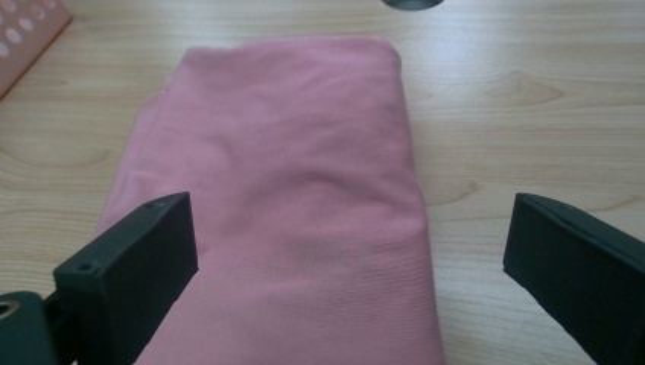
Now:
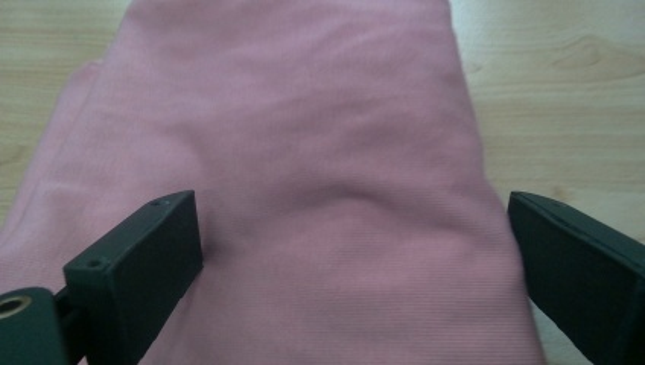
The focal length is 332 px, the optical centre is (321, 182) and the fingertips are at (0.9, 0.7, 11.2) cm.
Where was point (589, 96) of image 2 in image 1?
[507, 117]
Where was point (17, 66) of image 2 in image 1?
[101, 93]
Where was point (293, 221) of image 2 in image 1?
[284, 195]
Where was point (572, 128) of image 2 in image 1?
[491, 140]
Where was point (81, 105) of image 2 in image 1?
[152, 122]
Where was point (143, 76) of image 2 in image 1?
[193, 103]
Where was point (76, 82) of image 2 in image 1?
[148, 106]
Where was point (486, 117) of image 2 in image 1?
[431, 132]
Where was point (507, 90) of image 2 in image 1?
[449, 112]
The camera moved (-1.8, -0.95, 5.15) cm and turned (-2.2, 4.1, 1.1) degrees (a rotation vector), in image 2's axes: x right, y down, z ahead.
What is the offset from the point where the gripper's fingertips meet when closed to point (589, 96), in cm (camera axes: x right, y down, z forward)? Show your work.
Match in image 1: (507, 117)
Lens distortion: small
With the camera's turn undone = (507, 117) rotated by (2.2, -4.1, -1.1) degrees = (477, 103)
Disparity in x = 477 - 589 = -112 px
Pixels from centre = 477 - 321 = 156 px
Depth = (focal length * move right - pixels from centre * move ahead) / disparity = (332 * (-1.8) - 156 * 5.15) / (-112) = (-597.6 - 803.4) / (-112) = -1401 / (-112) = 12.5 cm
Right of the camera = (x - centre x) * depth / focal length = (589 - 321) * 12.5 / 332 = 10.1 cm
Down from the camera = (y - centre y) * depth / focal length = (96 - 182) * 12.5 / 332 = -3.2 cm
Offset = (right, down, depth) - fingertips = (10.1, -3.2, 12.5) - (0.9, 0.7, 11.2) = (9.2, -3.9, 1.3) cm
Between the fingers? no
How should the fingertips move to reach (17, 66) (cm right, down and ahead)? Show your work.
Match in image 1: (101, 93)
Lens distortion: small
With the camera's turn undone = (101, 93) rotated by (2.2, -4.1, -1.1) degrees = (60, 79)
Disparity in x = 60 - 17 = 43 px
Pixels from centre = 60 - 321 = -261 px
Depth = (focal length * move right - pixels from centre * move ahead) / disparity = (332 * (-1.8) - (-261) * 5.15) / 43 = (-597.6 - (-1344.15)) / 43 = 746.55 / 43 = 17.4 cm
Right of the camera ≈ -16.1 cm
Down from the camera ≈ -6.1 cm
Offset = (right, down, depth) - fingertips = (-16.1, -6.1, 17.4) - (0.9, 0.7, 11.2) = (-17.0, -6.8, 6.2) cm
Between the fingers? no
